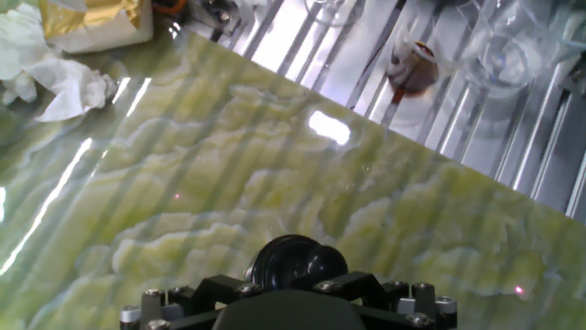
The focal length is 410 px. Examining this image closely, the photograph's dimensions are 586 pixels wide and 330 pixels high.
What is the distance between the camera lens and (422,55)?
37.0 centimetres

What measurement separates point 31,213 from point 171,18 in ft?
0.762

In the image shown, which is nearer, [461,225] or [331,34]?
[461,225]

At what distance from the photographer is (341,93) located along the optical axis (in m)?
0.427

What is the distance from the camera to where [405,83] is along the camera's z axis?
0.418 meters

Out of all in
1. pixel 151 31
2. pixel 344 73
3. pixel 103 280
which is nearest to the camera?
pixel 103 280

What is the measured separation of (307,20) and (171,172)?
21.3 cm

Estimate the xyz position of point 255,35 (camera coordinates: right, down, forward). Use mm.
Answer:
(-42, -132, 436)

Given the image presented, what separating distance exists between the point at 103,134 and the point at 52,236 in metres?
0.104

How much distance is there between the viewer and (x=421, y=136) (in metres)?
0.421

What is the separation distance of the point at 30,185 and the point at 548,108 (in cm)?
52.1

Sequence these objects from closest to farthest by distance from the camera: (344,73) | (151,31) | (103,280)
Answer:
(103,280) → (151,31) → (344,73)

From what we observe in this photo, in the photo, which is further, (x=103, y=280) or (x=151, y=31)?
(x=151, y=31)

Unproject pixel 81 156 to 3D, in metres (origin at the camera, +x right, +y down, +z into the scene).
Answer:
(-0.204, -0.005, 0.397)

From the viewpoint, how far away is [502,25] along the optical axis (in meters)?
0.414

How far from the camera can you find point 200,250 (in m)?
0.385

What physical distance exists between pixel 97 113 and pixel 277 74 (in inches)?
7.15

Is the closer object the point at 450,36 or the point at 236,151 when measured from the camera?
the point at 236,151

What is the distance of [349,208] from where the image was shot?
40.0cm

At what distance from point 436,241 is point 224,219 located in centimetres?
20.3

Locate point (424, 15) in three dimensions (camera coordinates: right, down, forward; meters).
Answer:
(0.140, -0.159, 0.453)

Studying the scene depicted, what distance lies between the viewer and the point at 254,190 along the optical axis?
0.399 metres

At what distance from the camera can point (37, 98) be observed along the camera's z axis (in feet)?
1.333
